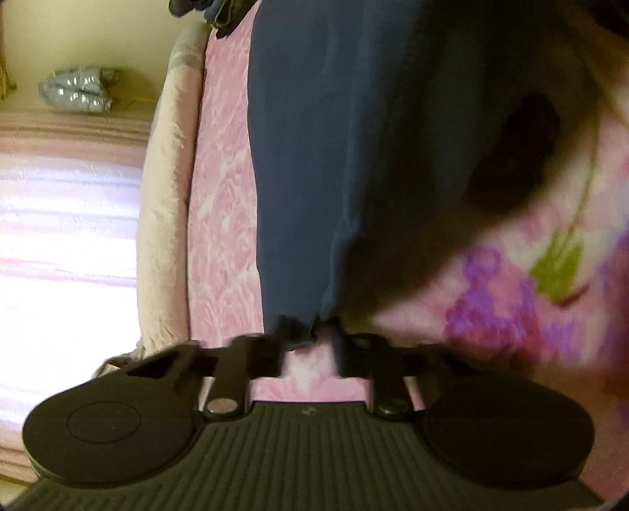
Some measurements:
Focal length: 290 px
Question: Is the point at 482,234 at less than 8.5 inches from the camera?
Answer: yes

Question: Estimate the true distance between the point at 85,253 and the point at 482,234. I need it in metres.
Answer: 2.340 metres

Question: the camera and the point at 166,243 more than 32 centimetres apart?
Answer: yes

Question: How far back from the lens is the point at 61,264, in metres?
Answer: 1.587 metres

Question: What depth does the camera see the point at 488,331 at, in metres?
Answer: 0.098 metres

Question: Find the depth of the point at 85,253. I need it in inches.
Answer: 67.9 inches

